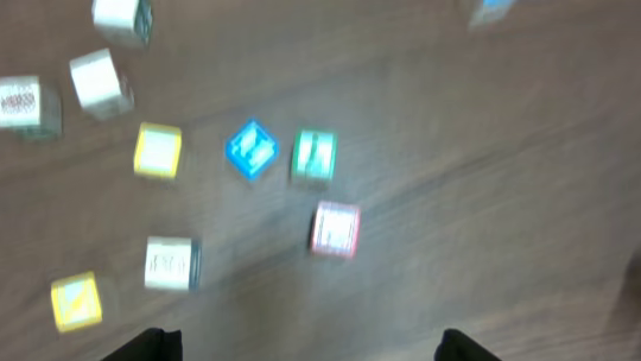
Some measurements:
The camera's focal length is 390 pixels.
An arrow in the image starts at the bee cube at (27,96) and ends at the bug-picture cube at (336,217). Ignoring vertical movement, which way does it point, right or left? right
If the bee cube at (27,96) were knocked directly away from the blue-framed cube at (252,152), would it slide toward the left or right edge of the picture? left
If your eyes travel up the frame, which of the bee cube at (27,96) or the blue-framed cube at (252,152) is the final one they meet? the bee cube
